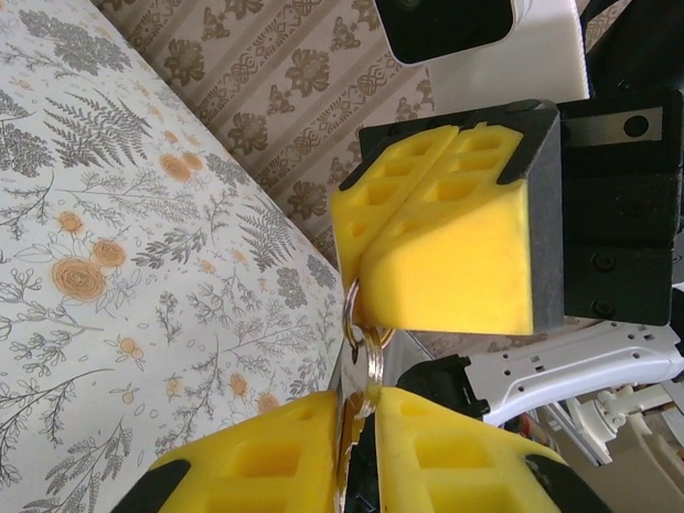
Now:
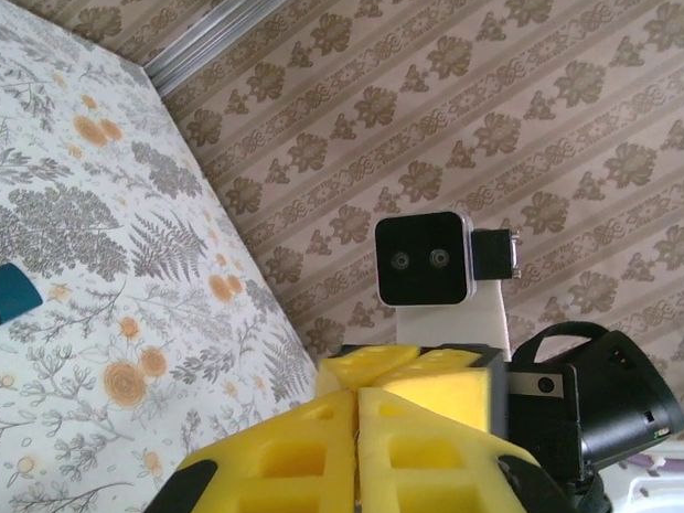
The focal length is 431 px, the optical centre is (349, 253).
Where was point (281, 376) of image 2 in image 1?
[264, 246]
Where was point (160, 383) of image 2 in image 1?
[122, 272]
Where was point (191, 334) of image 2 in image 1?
[149, 219]
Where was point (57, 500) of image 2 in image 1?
[29, 395]
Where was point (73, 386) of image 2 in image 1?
[16, 290]
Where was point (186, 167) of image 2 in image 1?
[104, 36]
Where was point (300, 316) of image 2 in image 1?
[277, 184]
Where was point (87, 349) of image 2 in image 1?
[23, 250]
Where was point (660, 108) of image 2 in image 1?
out of view
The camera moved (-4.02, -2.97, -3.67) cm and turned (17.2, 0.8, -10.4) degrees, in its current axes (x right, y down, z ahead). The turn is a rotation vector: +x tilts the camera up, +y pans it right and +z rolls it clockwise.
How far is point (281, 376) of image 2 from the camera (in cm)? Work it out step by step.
Match in image 1: (264, 246)
Lens distortion: small
With the camera's turn undone = (264, 246) rotated by (-17.2, -0.8, 10.4) degrees = (245, 361)
Disparity in x = 245 - 281 = -36 px
Pixels from centre = 245 - 349 = -104 px
Depth = (focal length * move right - pixels from centre * move ahead) / disparity = (431 * (-4.02) - (-104) * (-3.67)) / (-36) = (-1732.62 - 381.68) / (-36) = -2114.3 / (-36) = 58.7 cm
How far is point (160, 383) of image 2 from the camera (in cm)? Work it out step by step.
Match in image 1: (122, 272)
Lens distortion: small
With the camera's turn undone = (122, 272) rotated by (-17.2, -0.8, 10.4) degrees = (92, 362)
Disparity in x = 92 - 160 = -68 px
Pixels from centre = 92 - 349 = -257 px
Depth = (focal length * move right - pixels from centre * move ahead) / disparity = (431 * (-4.02) - (-257) * (-3.67)) / (-68) = (-1732.62 - 943.19) / (-68) = -2675.81 / (-68) = 39.4 cm
